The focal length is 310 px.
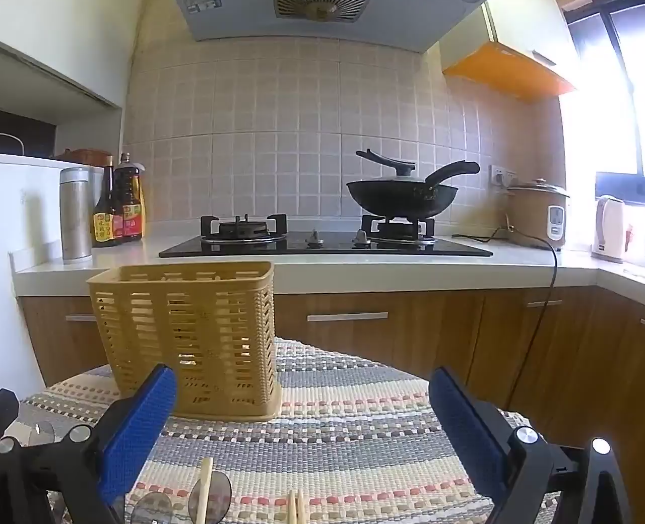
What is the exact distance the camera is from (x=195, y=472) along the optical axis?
0.642 ft

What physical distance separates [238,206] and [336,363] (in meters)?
0.80

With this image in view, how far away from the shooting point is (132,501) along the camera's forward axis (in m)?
0.15

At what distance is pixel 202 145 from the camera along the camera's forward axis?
97.7 cm

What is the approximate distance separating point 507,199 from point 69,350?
147.5 cm

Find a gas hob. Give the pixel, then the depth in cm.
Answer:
(320, 244), 63.9 cm

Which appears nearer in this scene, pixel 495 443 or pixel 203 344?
pixel 495 443

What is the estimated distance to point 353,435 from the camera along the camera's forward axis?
0.25 m

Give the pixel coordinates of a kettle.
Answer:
(608, 226)

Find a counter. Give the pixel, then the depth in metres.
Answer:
[356,270], 0.506 metres

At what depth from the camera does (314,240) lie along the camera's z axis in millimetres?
627

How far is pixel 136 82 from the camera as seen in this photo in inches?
34.62

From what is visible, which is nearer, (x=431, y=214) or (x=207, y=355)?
(x=207, y=355)

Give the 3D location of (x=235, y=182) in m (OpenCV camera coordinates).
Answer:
(-0.298, -0.279, 1.019)

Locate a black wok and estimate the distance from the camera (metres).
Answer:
(401, 196), 0.727 metres

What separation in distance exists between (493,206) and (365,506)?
130.2cm

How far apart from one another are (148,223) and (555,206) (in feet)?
4.82

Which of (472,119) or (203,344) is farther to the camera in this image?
(472,119)

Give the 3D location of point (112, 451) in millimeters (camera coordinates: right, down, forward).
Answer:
(-53, 47, 54)

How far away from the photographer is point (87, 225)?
0.52 metres

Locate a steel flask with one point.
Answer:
[75, 214]

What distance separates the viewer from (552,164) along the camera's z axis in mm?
1087

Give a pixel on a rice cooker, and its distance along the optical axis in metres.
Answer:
(537, 211), 0.919 metres
